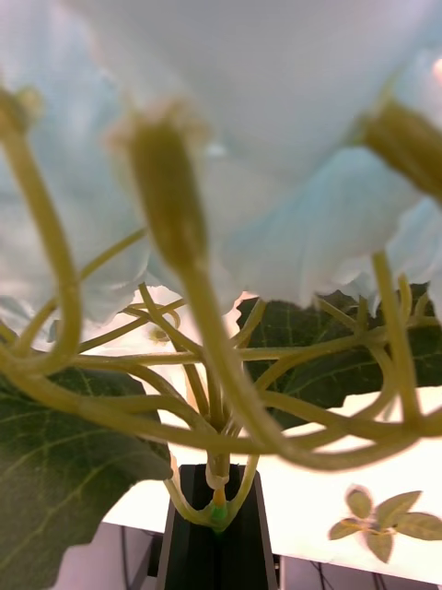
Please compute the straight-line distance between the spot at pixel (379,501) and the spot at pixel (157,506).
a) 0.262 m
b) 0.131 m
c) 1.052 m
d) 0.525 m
a) 0.262 m
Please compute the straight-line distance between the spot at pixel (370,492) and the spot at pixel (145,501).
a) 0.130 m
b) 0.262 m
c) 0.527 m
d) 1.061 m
b) 0.262 m
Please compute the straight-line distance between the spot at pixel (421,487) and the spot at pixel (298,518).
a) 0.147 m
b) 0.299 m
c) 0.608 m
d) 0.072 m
a) 0.147 m
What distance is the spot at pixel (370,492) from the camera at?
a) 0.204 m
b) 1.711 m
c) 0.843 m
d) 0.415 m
d) 0.415 m
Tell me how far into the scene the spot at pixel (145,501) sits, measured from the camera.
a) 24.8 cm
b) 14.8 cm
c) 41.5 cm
c) 41.5 cm
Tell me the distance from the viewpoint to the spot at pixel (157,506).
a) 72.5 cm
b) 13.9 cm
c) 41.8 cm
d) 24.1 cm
c) 41.8 cm
